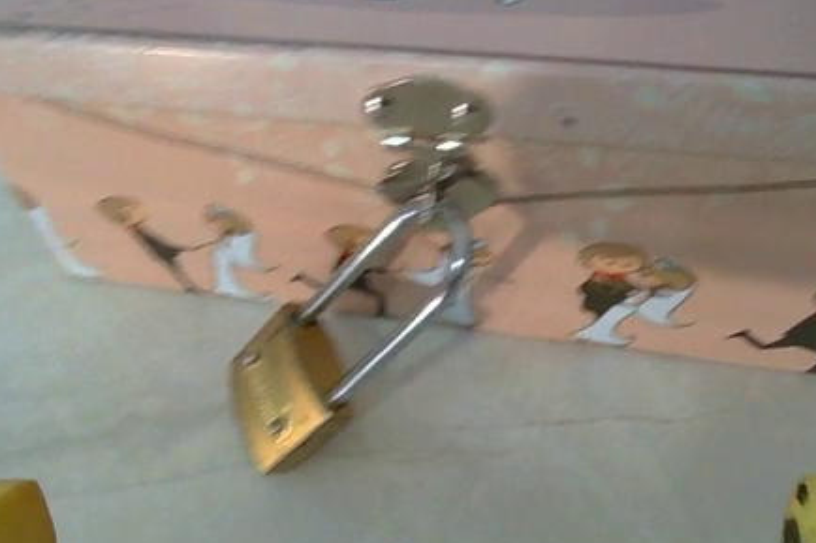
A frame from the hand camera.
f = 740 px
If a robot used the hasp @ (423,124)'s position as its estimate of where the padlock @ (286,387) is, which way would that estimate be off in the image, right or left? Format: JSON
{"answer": "right"}

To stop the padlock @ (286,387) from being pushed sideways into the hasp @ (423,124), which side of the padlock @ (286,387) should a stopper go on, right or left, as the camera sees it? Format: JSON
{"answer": "right"}

